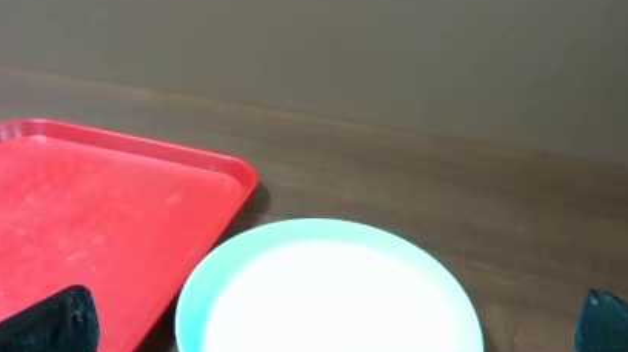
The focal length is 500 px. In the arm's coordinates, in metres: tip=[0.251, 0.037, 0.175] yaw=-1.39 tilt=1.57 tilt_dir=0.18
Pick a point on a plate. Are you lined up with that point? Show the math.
Plate: at (327, 320)
Spot straight below the gripper: below the image
Error right in the image ≈ 0.009 m
Error up in the image ≈ 0.172 m
Image right, in the arm's axes = (cos(yaw), sin(yaw)) = (cos(-1.39), sin(-1.39)) = (0.180, -0.984)
Image up, in the arm's axes = (-sin(yaw), cos(yaw)) = (0.984, 0.180)
Move = error right * image right + error up * image up = 0.009 * (0.180, -0.984) + 0.172 * (0.984, 0.180) = (0.171, 0.022) m
Goal = tip + move = (0.251, 0.037) + (0.171, 0.022) = (0.422, 0.059) m
Distance to move = sqrt(0.171^2 + 0.022^2) = 0.172 m
Lined up (within 0.02 m)? 0.172 >= 0.02, so no
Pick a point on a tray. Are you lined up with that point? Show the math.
Tray: at (50, 206)
Spot straight below the gripper: below the image
Error right in the image ≈ -0.228 m
Error up in the image ≈ 0.278 m
Image right, in the arm's axes = (cos(yaw), sin(yaw)) = (cos(-1.39), sin(-1.39)) = (0.180, -0.984)
Image up, in the arm's axes = (-sin(yaw), cos(yaw)) = (0.984, 0.180)
Move = error right * image right + error up * image up = -0.228 * (0.180, -0.984) + 0.278 * (0.984, 0.180) = (0.233, 0.274) m
Goal = tip + move = (0.251, 0.037) + (0.233, 0.274) = (0.484, 0.311) m
Distance to move = sqrt(0.233^2 + 0.274^2) = 0.360 m
Lined up (within 0.02 m)? 0.360 >= 0.02, so no
